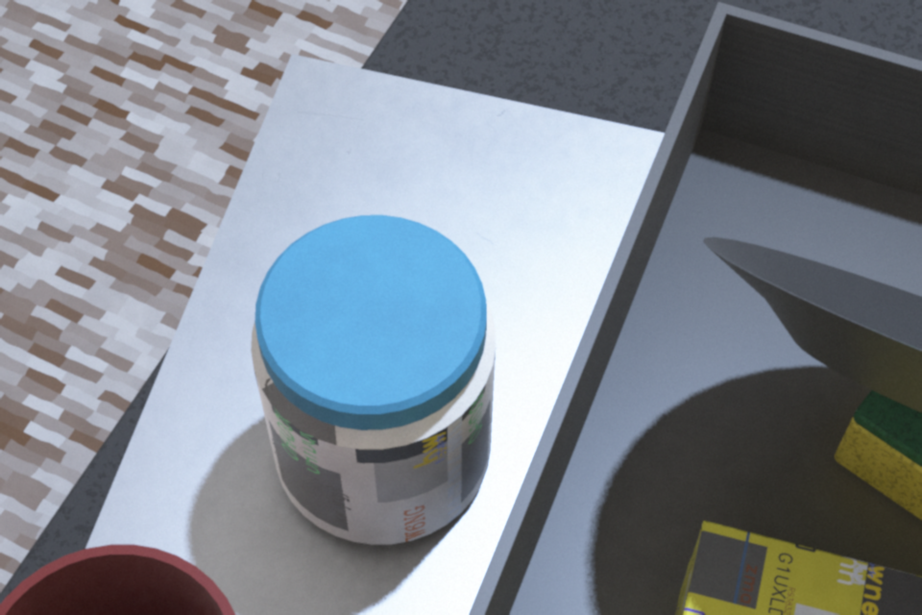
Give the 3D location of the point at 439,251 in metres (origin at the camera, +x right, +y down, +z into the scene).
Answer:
(-0.007, -0.018, 0.509)

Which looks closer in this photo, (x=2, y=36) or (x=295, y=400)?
(x=295, y=400)

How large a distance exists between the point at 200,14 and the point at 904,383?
1.60m

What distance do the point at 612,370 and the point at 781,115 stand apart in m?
0.13

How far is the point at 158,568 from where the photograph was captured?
452 mm

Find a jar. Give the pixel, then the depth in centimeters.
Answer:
[376, 377], 48.5 centimeters

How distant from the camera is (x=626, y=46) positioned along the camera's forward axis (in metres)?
0.69

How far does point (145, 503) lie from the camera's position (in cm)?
57.6

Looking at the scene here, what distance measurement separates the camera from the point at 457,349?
1.609 feet

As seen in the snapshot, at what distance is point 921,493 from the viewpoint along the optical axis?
556 millimetres

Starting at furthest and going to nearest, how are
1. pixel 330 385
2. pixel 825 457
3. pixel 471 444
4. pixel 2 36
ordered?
pixel 2 36, pixel 825 457, pixel 471 444, pixel 330 385

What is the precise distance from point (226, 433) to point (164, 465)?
0.084 feet

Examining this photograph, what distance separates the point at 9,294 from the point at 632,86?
1.18m

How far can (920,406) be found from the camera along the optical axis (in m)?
0.43

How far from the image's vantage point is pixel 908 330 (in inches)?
21.48

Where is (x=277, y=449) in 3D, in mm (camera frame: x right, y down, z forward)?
(-63, 49, 539)

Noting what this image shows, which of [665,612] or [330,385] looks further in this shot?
[665,612]

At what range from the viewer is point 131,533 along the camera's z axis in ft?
1.87
